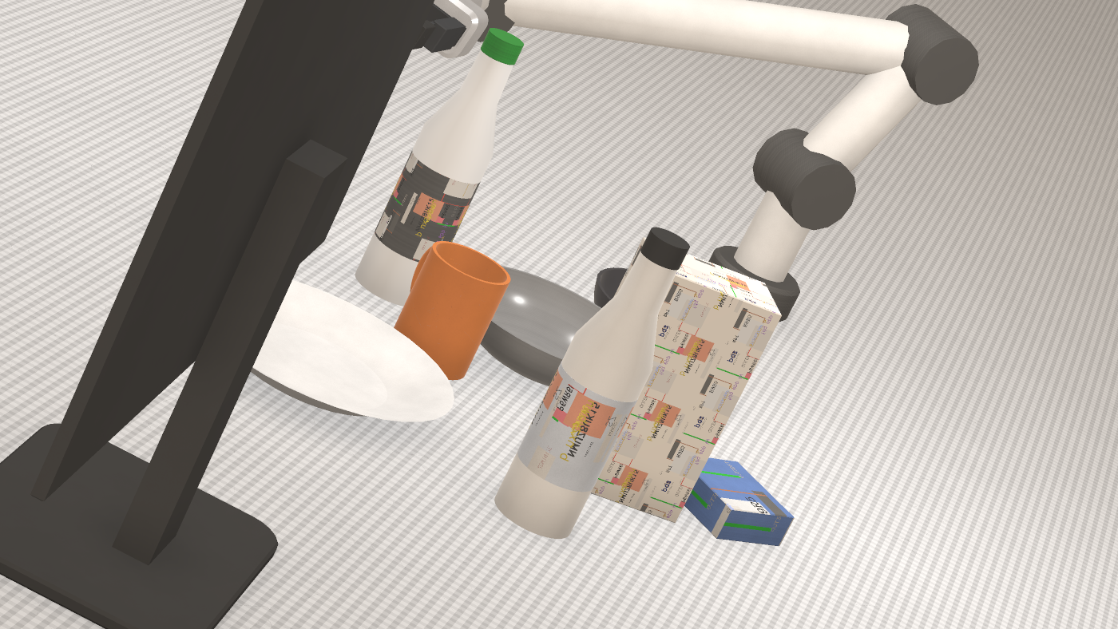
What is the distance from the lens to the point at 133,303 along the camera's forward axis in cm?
161.1

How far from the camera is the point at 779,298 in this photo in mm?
2923

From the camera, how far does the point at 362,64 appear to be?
1.95 meters

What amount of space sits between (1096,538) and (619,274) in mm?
485

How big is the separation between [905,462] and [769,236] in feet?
0.93

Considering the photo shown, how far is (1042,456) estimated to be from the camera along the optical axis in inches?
115.60

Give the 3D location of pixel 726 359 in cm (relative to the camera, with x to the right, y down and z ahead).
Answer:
(12.3, 3.3, 233.9)

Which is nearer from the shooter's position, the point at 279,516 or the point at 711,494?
the point at 279,516

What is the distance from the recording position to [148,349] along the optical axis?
5.634 feet

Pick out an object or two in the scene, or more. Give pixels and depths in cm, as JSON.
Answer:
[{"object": "bottle", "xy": [591, 397], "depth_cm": 221.9}]

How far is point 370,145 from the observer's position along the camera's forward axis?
2.89 metres

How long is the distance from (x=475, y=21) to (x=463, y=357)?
15.21 inches

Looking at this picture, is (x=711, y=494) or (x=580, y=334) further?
(x=711, y=494)

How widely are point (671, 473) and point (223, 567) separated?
50.0 cm

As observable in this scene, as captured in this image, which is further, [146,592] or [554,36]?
[554,36]

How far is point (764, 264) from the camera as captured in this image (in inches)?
115.19

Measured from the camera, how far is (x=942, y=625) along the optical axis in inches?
96.13

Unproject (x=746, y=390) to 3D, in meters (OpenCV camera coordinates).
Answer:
(0.161, 0.066, 2.736)
